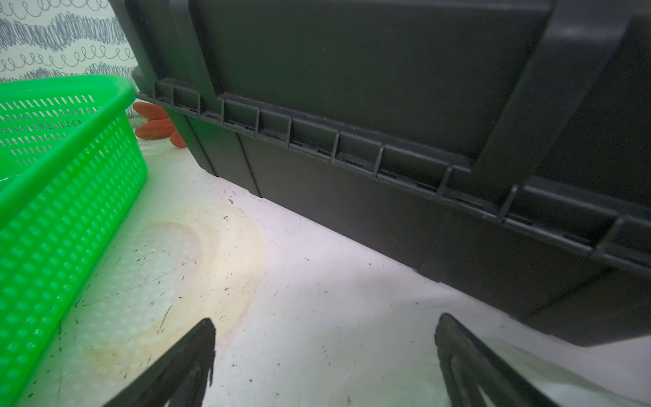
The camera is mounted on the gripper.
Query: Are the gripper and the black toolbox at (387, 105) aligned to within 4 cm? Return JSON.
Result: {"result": false}
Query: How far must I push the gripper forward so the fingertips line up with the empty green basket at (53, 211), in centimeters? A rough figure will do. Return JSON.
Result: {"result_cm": 8}
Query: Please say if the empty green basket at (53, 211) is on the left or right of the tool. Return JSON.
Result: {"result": "left"}
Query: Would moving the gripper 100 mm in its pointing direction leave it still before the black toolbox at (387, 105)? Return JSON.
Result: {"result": false}
